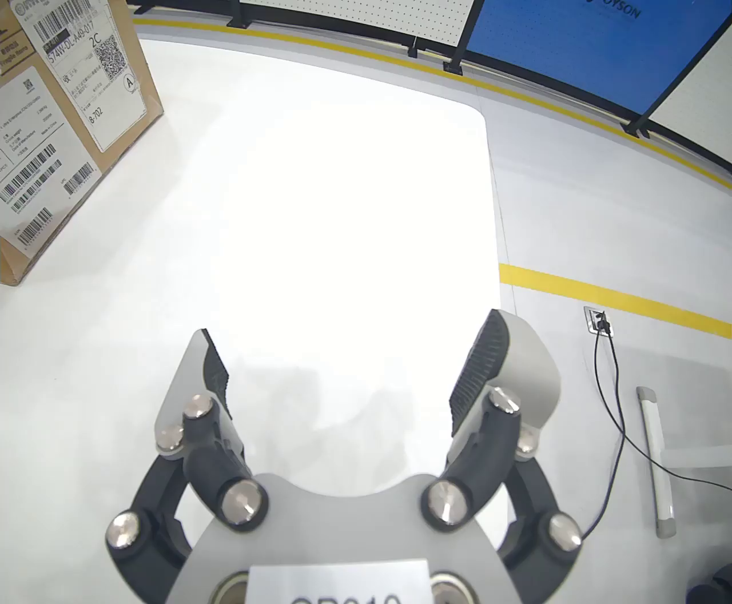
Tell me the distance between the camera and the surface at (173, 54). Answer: ~34.5 cm
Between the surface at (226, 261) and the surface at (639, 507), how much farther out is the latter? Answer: ~53.3 cm
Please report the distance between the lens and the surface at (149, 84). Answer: ~25.7 cm
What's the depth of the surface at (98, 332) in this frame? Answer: ~18.9 cm
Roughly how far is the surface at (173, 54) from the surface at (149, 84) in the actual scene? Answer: ~15.6 cm
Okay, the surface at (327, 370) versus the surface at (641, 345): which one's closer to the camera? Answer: the surface at (327, 370)
